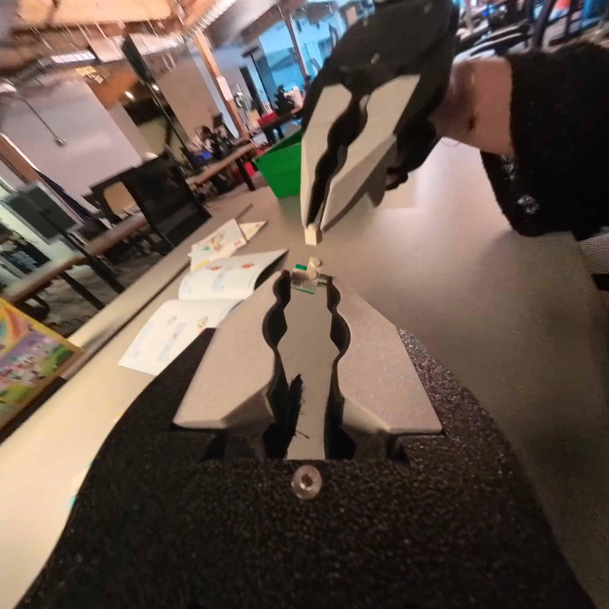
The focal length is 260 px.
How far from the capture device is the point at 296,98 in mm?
4079

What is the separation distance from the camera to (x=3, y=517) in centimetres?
23.9

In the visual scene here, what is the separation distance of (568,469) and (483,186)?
325 mm

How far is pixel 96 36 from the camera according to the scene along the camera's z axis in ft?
14.789

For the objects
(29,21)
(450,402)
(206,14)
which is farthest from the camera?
(206,14)

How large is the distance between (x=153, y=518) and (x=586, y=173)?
31.1 cm

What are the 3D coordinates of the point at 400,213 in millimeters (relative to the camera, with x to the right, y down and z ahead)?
(135, -127, 359)

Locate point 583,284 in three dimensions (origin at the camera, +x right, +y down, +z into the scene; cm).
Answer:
(19.9, -1.5, 18.3)

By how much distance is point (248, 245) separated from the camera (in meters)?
0.505

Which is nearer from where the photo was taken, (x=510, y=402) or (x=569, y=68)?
(x=510, y=402)

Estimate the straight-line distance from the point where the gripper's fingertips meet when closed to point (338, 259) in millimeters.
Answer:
194

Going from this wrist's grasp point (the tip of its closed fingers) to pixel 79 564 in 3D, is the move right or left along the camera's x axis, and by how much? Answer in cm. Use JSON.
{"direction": "left", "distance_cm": 3.7}

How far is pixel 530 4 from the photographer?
2418 millimetres

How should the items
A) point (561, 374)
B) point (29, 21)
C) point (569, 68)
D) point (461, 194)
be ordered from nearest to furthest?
point (561, 374) → point (569, 68) → point (461, 194) → point (29, 21)

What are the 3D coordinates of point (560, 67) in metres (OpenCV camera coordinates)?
(0.182, -0.169, 0.182)

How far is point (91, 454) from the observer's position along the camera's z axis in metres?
0.254

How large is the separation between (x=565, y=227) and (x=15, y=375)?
26.87 inches

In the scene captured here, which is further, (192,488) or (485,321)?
(485,321)

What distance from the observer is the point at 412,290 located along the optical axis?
0.244 m

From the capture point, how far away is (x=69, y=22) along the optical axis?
155.87 inches

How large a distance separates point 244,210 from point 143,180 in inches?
62.94

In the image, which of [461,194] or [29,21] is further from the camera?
[29,21]

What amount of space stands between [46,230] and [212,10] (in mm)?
6152

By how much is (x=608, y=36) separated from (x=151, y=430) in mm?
5249

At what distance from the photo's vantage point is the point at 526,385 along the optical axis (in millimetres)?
152

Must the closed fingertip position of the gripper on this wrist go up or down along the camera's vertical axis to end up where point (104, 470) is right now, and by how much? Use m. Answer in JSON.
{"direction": "down", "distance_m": 0.051}

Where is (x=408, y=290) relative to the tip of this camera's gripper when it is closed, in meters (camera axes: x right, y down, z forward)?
(0.100, 0.001, 0.095)
